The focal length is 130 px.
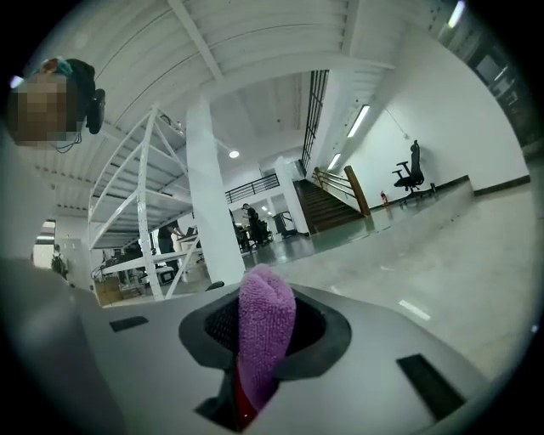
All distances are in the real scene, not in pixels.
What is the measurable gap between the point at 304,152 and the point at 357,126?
3353 millimetres

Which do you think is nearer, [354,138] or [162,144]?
[162,144]

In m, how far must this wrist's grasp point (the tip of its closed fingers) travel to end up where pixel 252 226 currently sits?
4.401

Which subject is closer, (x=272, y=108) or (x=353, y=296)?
(x=353, y=296)

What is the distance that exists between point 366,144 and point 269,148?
5.238m

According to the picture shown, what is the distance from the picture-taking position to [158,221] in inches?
45.46

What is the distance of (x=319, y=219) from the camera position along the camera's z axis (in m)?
3.038

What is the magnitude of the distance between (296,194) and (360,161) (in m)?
2.865

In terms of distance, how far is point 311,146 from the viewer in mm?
4439

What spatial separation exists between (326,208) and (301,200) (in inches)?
43.59

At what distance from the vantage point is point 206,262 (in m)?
0.928

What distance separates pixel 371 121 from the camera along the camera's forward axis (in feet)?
7.711

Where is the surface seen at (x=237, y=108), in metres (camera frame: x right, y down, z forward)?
(-1.357, -4.757, 4.368)

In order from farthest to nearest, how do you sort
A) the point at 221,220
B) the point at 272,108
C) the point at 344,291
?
1. the point at 272,108
2. the point at 221,220
3. the point at 344,291

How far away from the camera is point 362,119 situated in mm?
2173

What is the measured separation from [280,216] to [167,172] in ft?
13.890

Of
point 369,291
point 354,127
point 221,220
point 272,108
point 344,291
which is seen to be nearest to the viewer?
point 369,291

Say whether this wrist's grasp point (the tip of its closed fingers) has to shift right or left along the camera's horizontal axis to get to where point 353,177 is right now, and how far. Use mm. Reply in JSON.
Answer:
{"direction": "right", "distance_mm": 1941}

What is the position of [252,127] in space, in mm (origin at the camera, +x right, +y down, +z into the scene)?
(-884, -4687, 5693)

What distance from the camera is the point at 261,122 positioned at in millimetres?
5542

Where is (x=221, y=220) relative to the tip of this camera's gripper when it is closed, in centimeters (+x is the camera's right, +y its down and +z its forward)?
(-39.8, -4.4, 93.8)

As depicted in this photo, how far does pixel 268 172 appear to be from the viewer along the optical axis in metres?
7.418

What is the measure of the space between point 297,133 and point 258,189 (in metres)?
4.091

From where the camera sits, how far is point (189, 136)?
1.098m

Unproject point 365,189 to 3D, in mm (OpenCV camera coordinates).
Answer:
(3333, -1022, 3748)

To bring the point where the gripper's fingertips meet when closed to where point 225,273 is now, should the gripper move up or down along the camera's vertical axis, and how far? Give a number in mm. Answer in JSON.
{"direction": "down", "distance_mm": 372}

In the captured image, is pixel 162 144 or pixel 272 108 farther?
pixel 272 108
